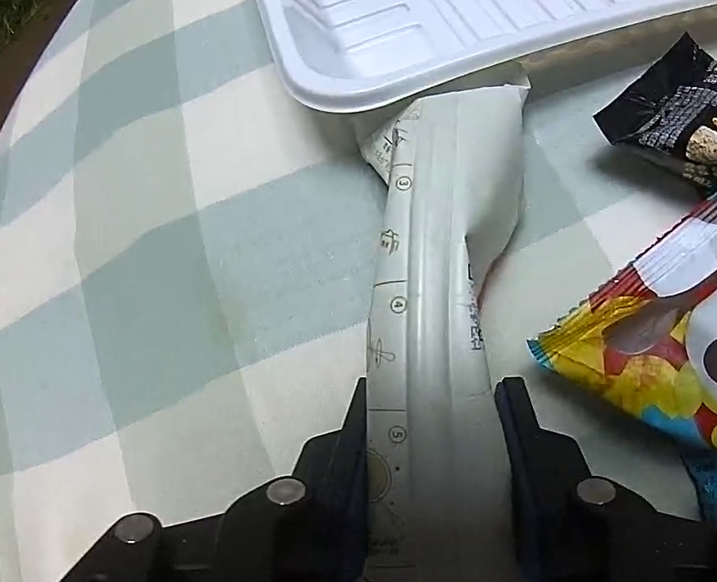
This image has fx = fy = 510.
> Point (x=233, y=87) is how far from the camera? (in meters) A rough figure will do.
~0.16 m.
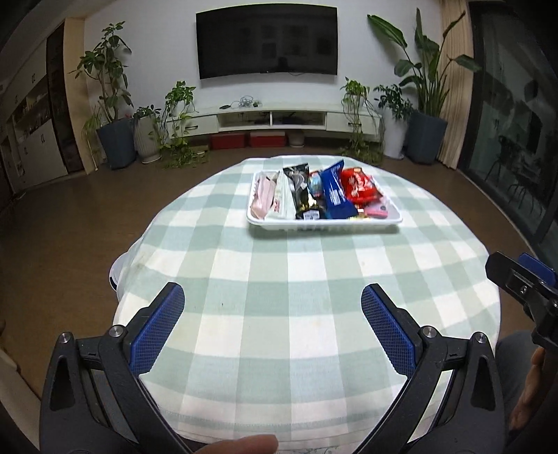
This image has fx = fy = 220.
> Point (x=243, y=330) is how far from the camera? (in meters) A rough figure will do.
~0.22 m.
